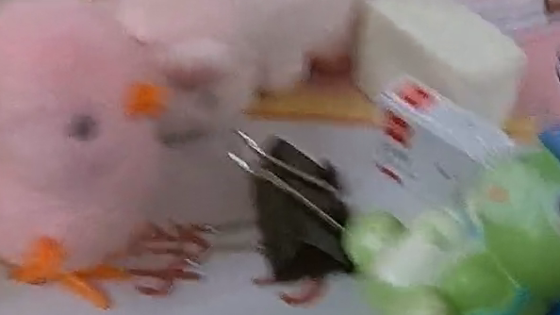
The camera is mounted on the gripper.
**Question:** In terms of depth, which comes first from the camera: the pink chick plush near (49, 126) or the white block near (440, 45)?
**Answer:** pink chick plush

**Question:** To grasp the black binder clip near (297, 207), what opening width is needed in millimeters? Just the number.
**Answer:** 29

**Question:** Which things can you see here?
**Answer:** Pink toy chick, black binder clip, white block, white item with red markings, green rounded object

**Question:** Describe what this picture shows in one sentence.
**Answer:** A blurry close-up shows a fluffy pink toy chick on the left, a black binder clip in the middle, and green rounded shapes and white objects on the right.

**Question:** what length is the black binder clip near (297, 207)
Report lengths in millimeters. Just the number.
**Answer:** 47

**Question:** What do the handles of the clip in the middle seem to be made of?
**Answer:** They seem to be made of shiny metal wire.

